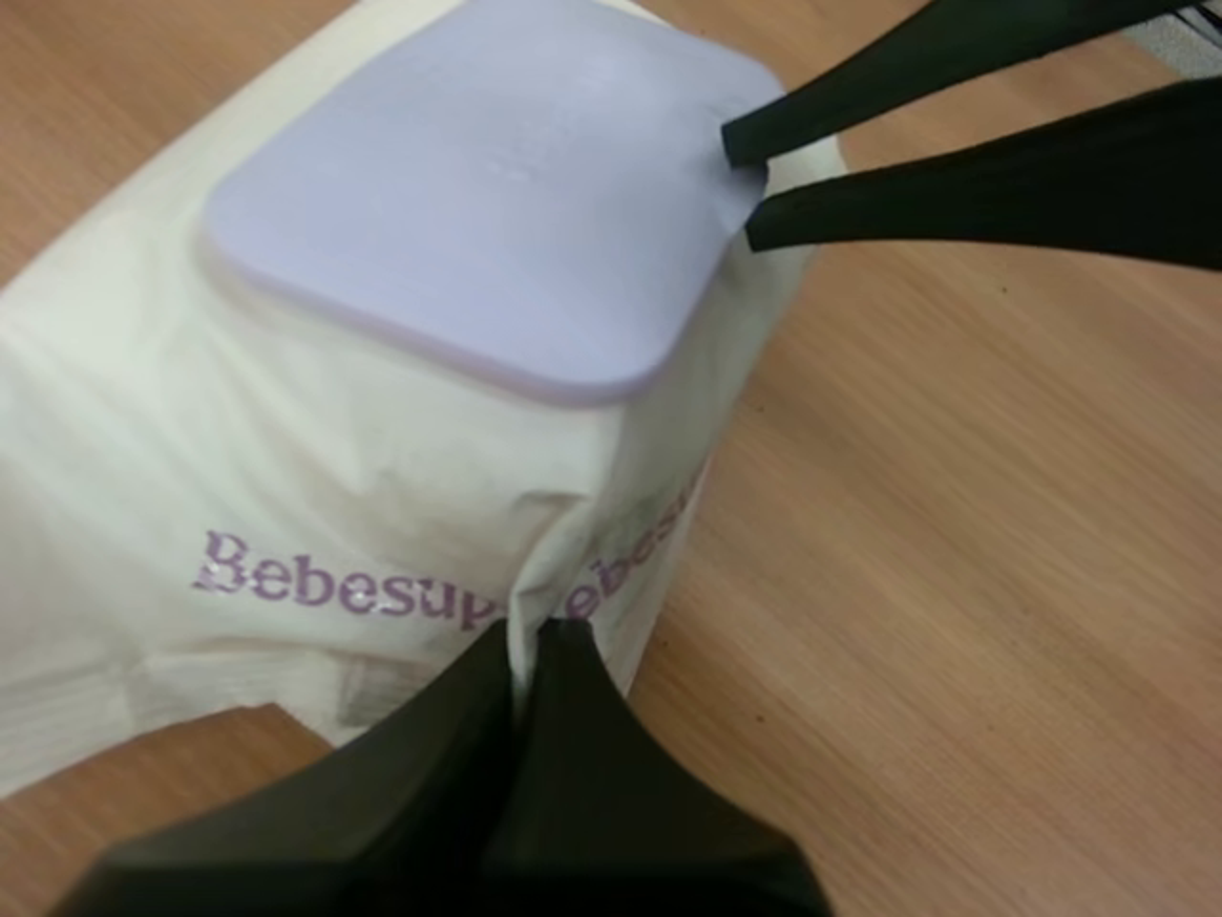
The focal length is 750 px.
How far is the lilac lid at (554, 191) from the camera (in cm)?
12.9
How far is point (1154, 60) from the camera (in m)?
0.53
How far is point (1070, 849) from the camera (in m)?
0.18
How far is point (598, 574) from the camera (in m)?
0.12
